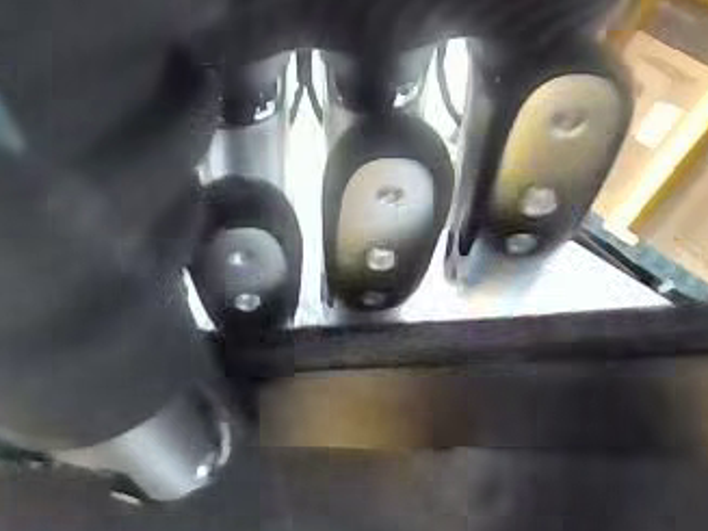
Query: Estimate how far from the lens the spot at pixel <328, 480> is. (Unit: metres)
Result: 0.127 m
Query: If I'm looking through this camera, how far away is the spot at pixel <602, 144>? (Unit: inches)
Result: 3.7 in
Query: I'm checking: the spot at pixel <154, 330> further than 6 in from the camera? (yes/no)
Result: No
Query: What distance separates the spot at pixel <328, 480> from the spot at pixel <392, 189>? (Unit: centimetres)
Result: 6.2 cm
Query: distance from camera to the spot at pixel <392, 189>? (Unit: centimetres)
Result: 9.9 cm
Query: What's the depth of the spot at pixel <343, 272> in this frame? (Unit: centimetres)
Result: 10.8 cm
